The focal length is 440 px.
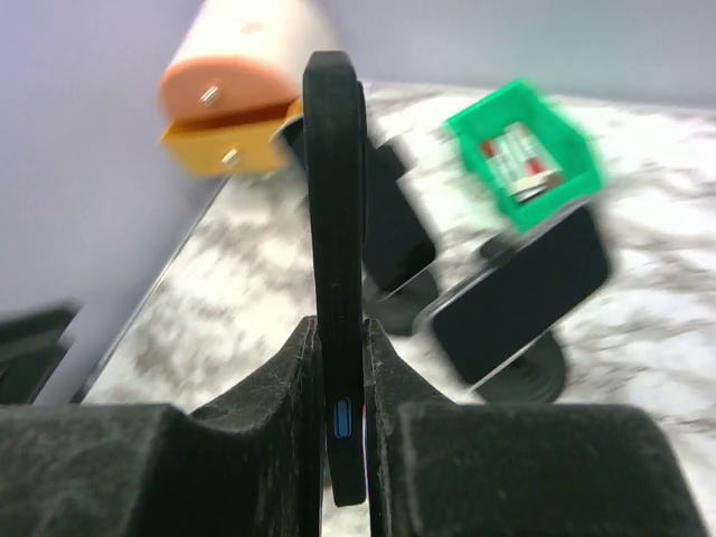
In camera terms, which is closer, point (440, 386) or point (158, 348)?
point (440, 386)

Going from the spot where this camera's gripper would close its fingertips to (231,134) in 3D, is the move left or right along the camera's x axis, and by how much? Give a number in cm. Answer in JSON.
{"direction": "left", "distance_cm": 16.8}

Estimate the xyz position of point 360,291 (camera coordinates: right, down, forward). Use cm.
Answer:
(0.0, 0.5, 10.9)

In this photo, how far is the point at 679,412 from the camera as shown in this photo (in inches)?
16.62

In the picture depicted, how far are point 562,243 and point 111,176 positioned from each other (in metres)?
0.67

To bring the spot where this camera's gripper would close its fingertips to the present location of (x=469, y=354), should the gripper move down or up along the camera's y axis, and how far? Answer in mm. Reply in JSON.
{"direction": "down", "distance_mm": 37}

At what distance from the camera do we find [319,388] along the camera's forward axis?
10.9 cm

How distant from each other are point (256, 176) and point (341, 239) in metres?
0.73

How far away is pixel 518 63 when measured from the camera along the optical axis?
2.079 feet

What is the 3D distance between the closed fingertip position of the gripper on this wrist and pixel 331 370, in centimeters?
3.3

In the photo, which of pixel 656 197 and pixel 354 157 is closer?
pixel 354 157

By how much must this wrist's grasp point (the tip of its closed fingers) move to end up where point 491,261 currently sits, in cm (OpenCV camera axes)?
(9.1, -2.6, 13.6)

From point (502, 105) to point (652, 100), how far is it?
0.665ft

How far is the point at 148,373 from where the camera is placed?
657 mm

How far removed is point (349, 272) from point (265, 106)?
548 millimetres

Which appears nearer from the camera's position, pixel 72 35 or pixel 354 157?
pixel 354 157

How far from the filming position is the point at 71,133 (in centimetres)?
62.3

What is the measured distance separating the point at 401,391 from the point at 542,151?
1.971ft

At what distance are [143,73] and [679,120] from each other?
2.551 feet

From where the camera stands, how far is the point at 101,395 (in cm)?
67.2

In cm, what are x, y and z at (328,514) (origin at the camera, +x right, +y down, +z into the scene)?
(-3.7, 27.0, 48.5)

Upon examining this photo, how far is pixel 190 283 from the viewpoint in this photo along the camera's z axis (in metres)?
0.72

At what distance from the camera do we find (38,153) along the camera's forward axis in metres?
0.59

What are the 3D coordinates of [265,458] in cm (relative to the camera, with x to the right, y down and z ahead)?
(-1.2, 2.4, 5.5)

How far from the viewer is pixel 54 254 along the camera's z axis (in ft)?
2.12

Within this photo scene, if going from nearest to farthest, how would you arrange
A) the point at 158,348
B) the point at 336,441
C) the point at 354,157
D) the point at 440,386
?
the point at 354,157 → the point at 336,441 → the point at 440,386 → the point at 158,348

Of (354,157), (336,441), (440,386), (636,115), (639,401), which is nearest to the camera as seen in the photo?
(354,157)
